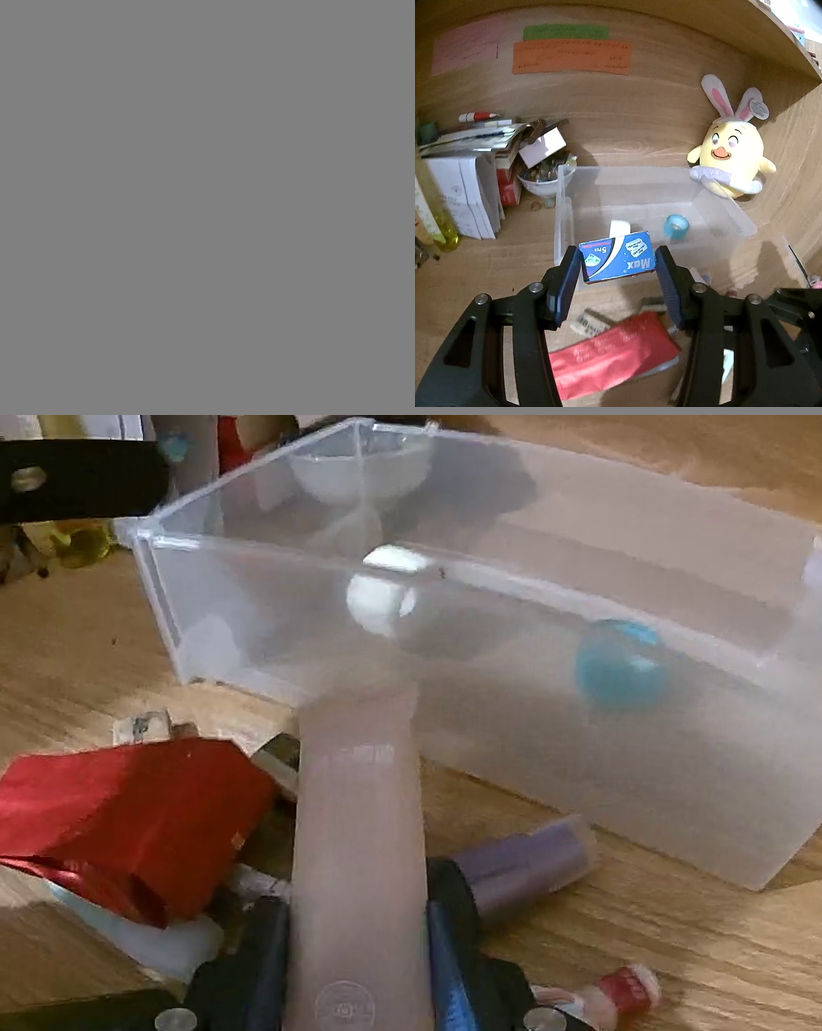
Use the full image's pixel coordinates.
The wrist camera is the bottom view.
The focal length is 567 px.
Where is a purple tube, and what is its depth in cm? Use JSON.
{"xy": [533, 869], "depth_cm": 14.9}
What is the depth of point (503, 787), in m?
0.191
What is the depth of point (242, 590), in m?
0.187
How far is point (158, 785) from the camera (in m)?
0.155
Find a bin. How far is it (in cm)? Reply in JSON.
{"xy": [821, 810], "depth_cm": 11.6}
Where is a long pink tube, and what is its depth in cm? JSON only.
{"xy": [354, 828], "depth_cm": 12.8}
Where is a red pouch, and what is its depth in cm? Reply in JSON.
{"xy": [115, 819], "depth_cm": 14.8}
